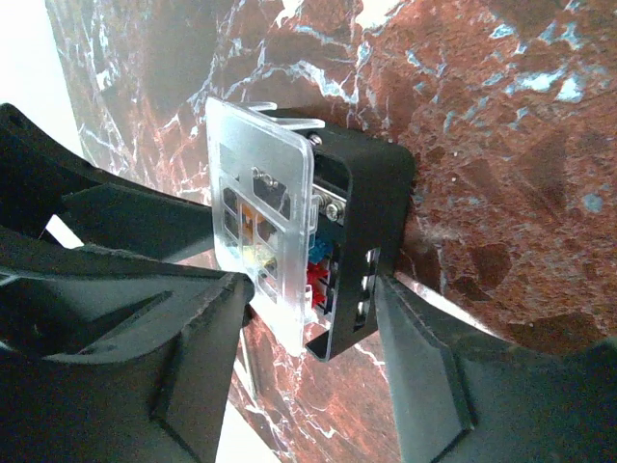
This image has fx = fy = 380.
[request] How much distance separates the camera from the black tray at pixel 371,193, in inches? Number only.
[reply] 4.8
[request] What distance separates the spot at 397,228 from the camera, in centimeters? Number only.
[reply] 14.5
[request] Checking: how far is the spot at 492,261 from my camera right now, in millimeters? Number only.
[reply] 126
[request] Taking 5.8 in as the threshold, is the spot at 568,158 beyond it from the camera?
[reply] no
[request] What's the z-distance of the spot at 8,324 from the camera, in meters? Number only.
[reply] 0.127
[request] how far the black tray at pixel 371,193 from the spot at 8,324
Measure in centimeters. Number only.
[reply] 13.0
